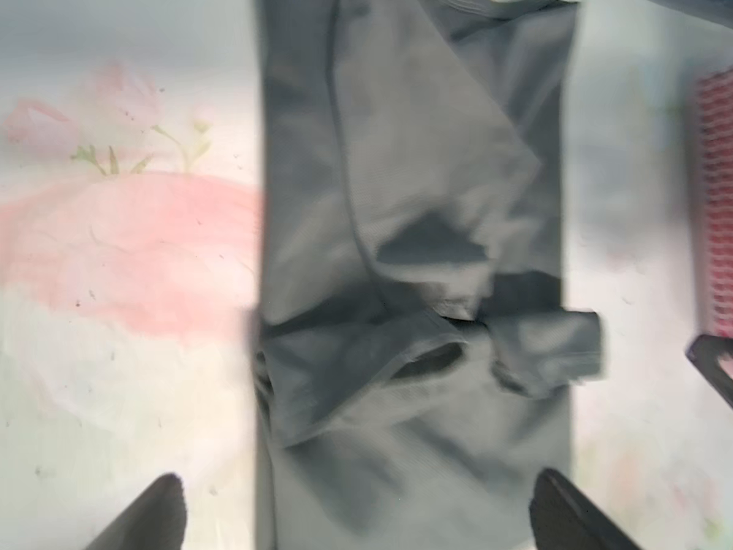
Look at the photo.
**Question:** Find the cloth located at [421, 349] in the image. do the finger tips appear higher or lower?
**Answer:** Lower

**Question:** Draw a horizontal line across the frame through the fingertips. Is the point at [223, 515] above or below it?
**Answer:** Below

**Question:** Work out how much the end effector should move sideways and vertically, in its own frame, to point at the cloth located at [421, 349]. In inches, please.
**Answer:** Right by 1.4 inches, then down by 2.0 inches

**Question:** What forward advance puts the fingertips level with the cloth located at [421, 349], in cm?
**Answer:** Approx. 10.5 centimetres

